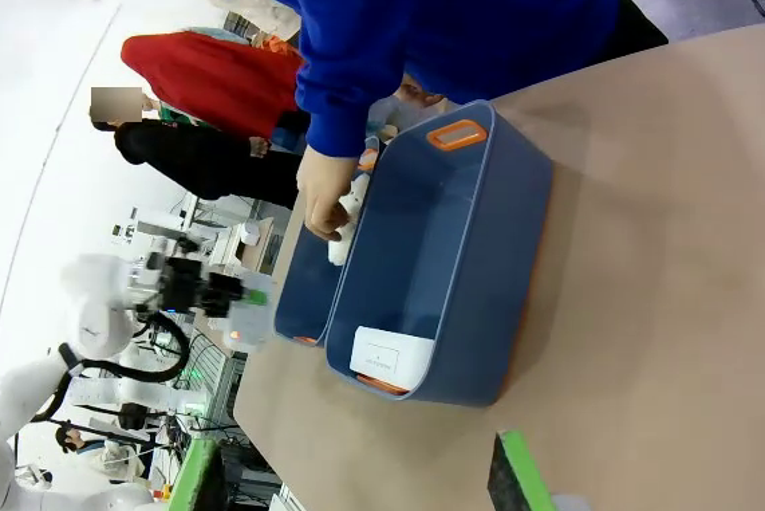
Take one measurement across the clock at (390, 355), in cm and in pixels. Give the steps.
True size ≈ 4.8 cm
Endpoints: (385, 384), (396, 332)
Size in the image = √((396 − 385)² + (384 − 332)²) = 53 px
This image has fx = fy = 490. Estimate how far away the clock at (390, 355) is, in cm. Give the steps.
Depth = focal length × true size / size in the image = 490 × 4.8 / 53 = 44.4 cm
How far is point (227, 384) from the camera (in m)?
2.109
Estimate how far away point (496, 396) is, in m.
0.418
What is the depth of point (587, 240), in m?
0.370
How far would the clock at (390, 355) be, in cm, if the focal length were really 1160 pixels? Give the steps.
Depth = focal length × true size / size in the image = 1160 × 4.8 / 53 = 105.1 cm
